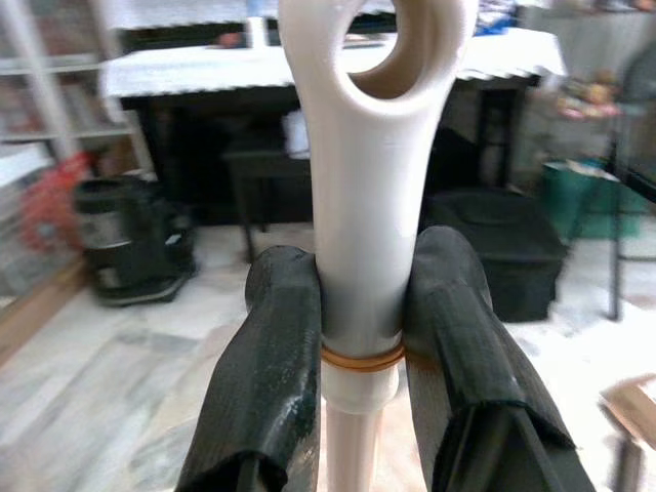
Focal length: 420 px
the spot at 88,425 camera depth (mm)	984
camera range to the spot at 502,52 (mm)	1248
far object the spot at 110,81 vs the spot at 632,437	spot at 110,81
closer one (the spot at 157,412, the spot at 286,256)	spot at 286,256
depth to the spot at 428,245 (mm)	96
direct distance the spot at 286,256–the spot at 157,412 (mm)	1077
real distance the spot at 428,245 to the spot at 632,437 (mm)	1072
